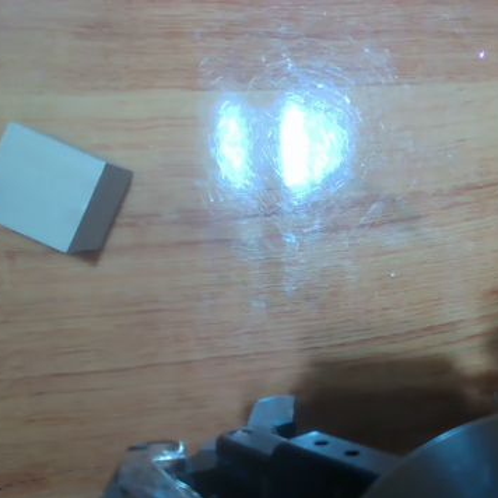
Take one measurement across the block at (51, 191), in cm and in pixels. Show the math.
True span ≈ 5.7 cm
Opposite edges: (32, 238), (71, 147)
Apparent span = sqrt((71 - 32)^2 + (238 - 147)^2) = 99 px
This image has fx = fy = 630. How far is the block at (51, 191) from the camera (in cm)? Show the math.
Depth = focal length * true span / apparent span = 630 * 5.7 / 99 = 36.3 cm
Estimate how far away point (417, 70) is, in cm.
42.2
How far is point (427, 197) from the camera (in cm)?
42.5
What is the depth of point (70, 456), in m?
0.429
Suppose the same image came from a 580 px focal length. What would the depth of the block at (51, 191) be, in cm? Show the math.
Depth = focal length * true span / apparent span = 580 * 5.7 / 99 = 33.4 cm
